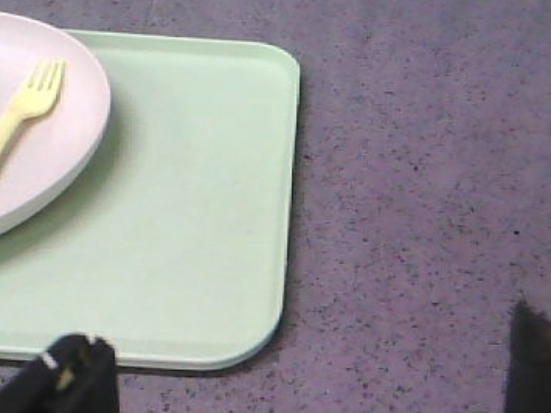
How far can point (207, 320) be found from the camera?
1.173 ft

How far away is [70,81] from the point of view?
47.3 centimetres

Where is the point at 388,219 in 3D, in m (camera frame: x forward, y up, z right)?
(0.413, -0.007, 0.061)

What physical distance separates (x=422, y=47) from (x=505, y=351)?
0.868 feet

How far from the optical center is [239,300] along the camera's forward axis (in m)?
0.367

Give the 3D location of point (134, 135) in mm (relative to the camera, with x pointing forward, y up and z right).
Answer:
(457, 42, -84)

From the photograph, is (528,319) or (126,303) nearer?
(528,319)

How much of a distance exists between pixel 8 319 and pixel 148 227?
82 mm

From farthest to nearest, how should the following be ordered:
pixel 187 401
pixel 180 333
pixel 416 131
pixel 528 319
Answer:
1. pixel 416 131
2. pixel 180 333
3. pixel 187 401
4. pixel 528 319

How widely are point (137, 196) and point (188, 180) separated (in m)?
0.030

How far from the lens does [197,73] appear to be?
50.8cm

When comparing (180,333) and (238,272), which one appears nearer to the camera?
(180,333)

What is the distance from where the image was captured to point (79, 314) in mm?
360

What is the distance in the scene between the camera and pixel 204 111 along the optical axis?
1.565ft

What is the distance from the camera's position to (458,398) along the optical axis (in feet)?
1.095

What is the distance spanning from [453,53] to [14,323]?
349 mm

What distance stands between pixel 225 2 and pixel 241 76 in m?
0.109

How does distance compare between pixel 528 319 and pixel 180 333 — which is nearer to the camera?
pixel 528 319

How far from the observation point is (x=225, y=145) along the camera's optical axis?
0.453 m

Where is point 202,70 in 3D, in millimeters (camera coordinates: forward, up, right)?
(511, 91, -49)

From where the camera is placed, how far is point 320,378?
0.339 meters

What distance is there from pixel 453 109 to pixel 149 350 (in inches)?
10.15

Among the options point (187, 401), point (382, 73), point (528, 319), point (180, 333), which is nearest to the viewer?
point (528, 319)
